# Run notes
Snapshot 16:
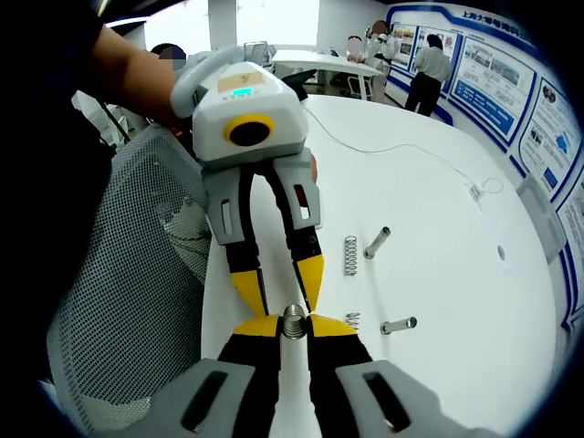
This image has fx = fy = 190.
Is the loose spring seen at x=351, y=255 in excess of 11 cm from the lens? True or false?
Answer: True.
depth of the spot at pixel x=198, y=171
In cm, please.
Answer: ~26.3 cm.
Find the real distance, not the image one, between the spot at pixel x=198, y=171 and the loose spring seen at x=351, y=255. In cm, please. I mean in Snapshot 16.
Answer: ~25.6 cm.
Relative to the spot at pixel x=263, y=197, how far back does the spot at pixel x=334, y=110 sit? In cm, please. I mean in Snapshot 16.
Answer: ~22.2 cm.
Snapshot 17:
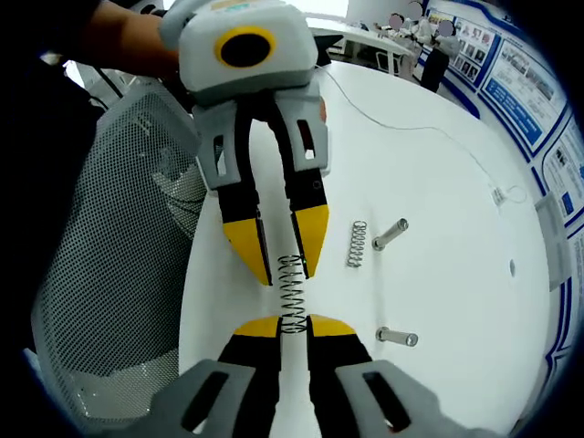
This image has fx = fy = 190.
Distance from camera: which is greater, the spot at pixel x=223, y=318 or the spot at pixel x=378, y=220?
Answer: The spot at pixel x=378, y=220.
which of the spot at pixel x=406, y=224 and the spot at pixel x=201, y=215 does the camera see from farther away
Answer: The spot at pixel x=201, y=215.
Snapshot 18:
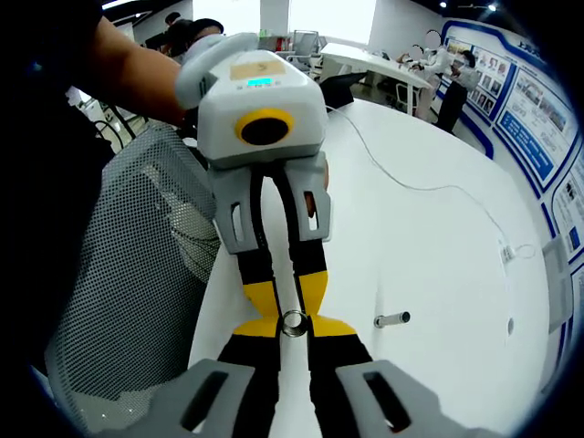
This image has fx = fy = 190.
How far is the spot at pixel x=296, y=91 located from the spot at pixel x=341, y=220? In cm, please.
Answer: ~21.8 cm.
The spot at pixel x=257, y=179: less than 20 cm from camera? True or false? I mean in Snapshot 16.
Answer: False.
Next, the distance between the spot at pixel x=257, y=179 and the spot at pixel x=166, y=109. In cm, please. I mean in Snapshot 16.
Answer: ~19.3 cm.
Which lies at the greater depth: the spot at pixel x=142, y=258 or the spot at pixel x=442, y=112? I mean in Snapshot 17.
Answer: The spot at pixel x=442, y=112.
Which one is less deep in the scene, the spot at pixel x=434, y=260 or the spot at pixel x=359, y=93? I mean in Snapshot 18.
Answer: The spot at pixel x=434, y=260.
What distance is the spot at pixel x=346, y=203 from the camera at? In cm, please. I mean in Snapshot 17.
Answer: ~23.1 cm.
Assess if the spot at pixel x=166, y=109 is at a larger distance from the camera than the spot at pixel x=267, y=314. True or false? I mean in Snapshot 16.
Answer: True.
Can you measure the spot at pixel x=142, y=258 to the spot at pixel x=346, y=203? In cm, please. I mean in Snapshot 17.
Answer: ~25.0 cm.
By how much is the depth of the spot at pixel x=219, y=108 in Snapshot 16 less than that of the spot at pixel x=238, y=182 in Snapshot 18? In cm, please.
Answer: 4.7 cm.
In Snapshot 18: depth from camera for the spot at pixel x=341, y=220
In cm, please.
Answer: ~26.9 cm.
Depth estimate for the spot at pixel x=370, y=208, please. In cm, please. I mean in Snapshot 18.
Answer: ~28.4 cm.
